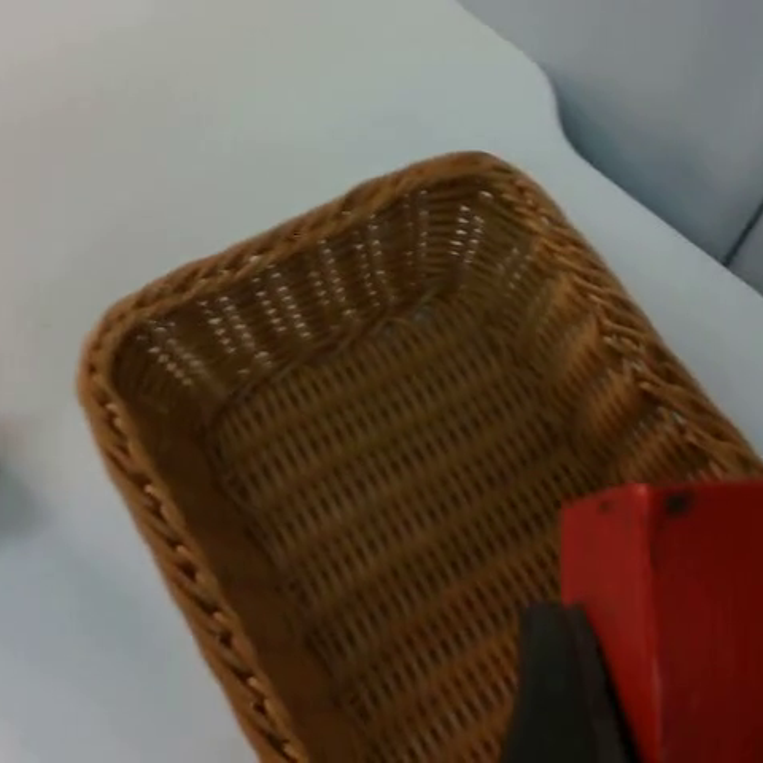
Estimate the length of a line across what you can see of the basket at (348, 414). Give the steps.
Physical span: about 19.6 cm
Opposite edges: (176, 600), (661, 340)
Span in the image = sqrt((661 - 176)^2 + (600 - 340)^2) = 550 px
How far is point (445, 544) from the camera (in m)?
0.383
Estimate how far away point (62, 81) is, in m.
0.482
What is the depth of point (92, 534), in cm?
38.9
